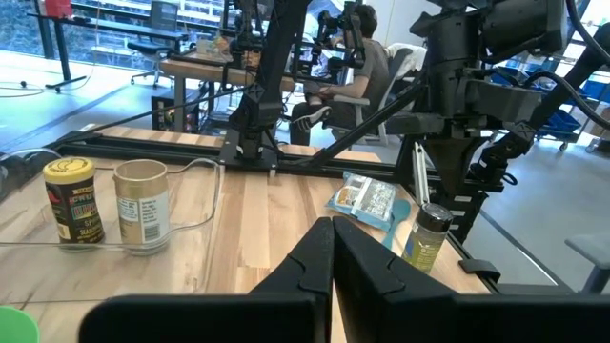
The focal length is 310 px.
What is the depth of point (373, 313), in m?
0.062
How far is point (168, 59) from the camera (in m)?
1.797
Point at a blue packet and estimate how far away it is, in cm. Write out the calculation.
Pixel: (363, 200)
Edge pixels: (340, 188), (390, 209)
Size in the image = sqrt((390 - 340)^2 + (209 - 188)^2) = 54 px
Physical size ≈ 9.9 cm
Distance from the camera = focal length * physical size / size in the image = 310 * 9.9 / 54 = 56.8 cm
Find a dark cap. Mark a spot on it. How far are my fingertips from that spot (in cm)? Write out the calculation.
Where the fingertips would meet: at (335, 228), depth ≈ 11.0 cm
Dark cap: at (435, 217), depth ≈ 41.1 cm
Forward = object depth - fingertip depth = 41.1 - 11.0 = 30.1 cm
Right of the fingertips ≈ 16.1 cm
Down from the fingertips ≈ 3.9 cm
Distance = sqrt(forward^2 + right^2 + down^2) = sqrt(30.1^2 + 16.1^2 + 3.9^2) = 34.4 cm
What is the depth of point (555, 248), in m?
2.162
